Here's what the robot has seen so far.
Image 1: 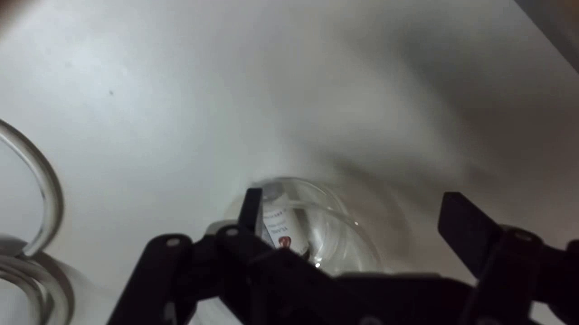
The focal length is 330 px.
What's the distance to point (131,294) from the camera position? The distance from the camera to point (131,294) is 0.085 m.
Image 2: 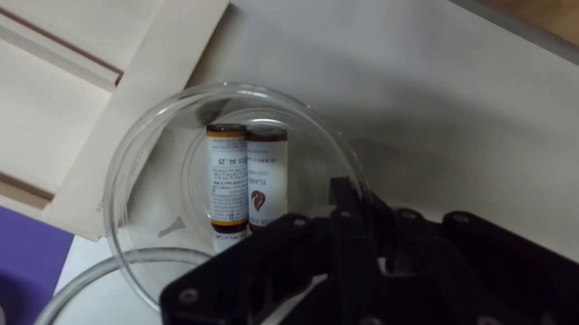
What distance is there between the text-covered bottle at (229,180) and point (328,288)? The estimated distance from point (328,288) to the text-covered bottle at (229,180) is 0.080 m.
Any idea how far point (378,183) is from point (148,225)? The actual distance between point (378,183) and point (148,225) is close to 0.192 m.
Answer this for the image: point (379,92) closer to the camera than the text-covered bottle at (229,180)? No
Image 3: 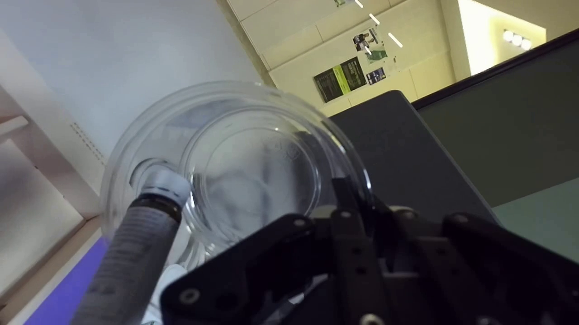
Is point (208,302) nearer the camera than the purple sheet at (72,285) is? Yes
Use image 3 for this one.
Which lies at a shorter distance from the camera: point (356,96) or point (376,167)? Between point (356,96) and point (376,167), the one that comes first in depth is point (376,167).
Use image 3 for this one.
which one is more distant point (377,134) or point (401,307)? Checking point (377,134) against point (401,307), the farther from the camera turns out to be point (377,134).
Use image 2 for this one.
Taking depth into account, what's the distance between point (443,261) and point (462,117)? From point (443,261) to point (462,117) it is 0.283 m.
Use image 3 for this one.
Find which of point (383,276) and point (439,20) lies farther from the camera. When point (383,276) and point (439,20) are compared by camera distance, the farther is point (439,20).
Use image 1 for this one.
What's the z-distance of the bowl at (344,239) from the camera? The photo places the bowl at (344,239) at a depth of 0.278 m.
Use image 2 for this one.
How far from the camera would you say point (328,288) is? Point (328,288) has a depth from the camera of 0.091 m.
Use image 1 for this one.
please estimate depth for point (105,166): The camera is separated from point (105,166) by 0.241 m.
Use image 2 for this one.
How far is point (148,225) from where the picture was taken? From where the picture was taken, point (148,225) is about 0.206 m away.
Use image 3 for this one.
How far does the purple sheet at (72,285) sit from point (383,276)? Straight-line distance, point (383,276) to the purple sheet at (72,285): 0.237 m.
